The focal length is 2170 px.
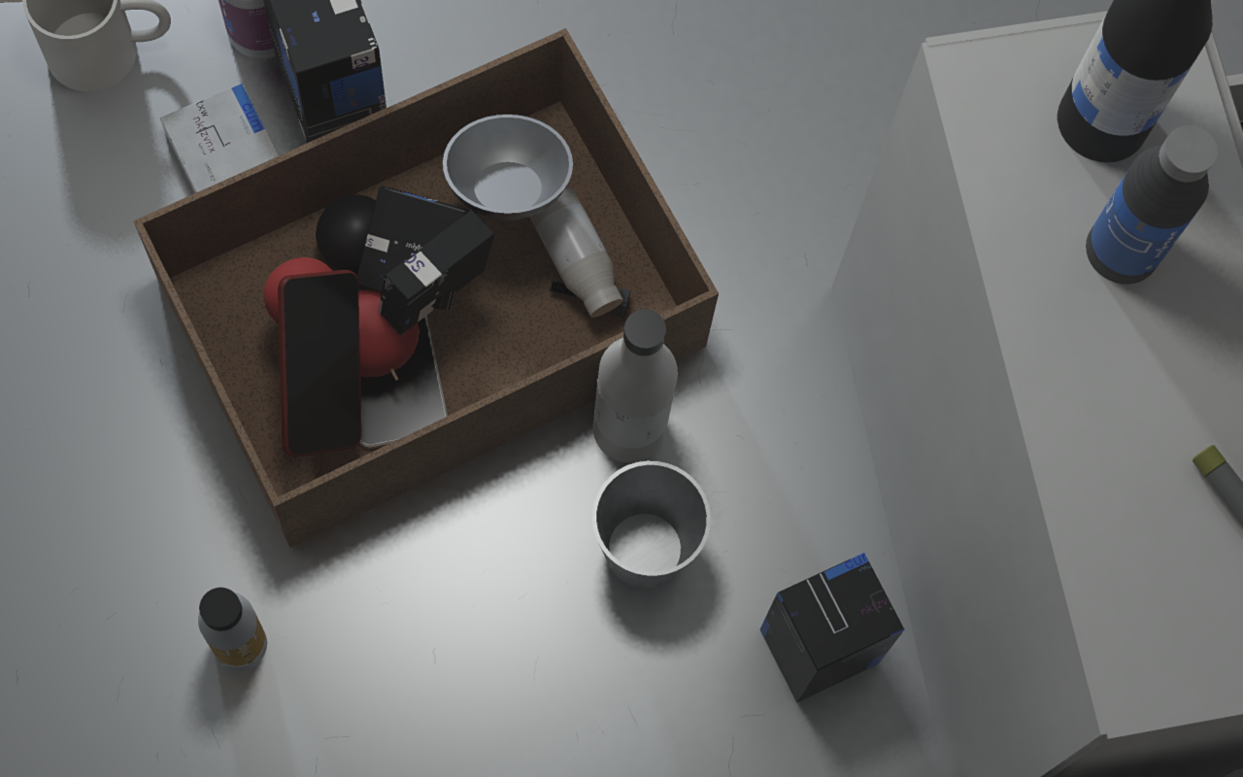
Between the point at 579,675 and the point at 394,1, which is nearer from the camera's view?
the point at 579,675

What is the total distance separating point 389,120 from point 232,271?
0.192m

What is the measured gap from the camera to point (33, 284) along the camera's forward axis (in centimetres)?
179.7

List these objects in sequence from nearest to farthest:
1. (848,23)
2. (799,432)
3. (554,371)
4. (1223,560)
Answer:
(1223,560) → (554,371) → (799,432) → (848,23)

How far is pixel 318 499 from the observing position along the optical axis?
1.658 meters

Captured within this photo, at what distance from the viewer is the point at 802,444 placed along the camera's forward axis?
5.847ft

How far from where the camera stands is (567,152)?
1734 mm

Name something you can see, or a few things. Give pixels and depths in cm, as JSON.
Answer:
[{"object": "cup", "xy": [650, 522], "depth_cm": 175.0}, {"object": "mug", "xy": [96, 48], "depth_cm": 179.4}]

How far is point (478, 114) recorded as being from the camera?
1.814 meters

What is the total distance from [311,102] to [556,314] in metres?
0.266

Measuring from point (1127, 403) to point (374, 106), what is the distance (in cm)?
72.0

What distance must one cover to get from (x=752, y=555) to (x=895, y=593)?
0.392ft

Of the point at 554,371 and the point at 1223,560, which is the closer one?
the point at 1223,560

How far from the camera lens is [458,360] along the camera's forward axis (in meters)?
1.789

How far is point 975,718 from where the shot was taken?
1.575 metres

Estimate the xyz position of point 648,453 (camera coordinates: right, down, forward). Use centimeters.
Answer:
(2.2, 5.2, 175.7)

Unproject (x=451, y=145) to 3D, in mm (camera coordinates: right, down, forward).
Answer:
(-136, -194, 1733)

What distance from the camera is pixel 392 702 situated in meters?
1.697
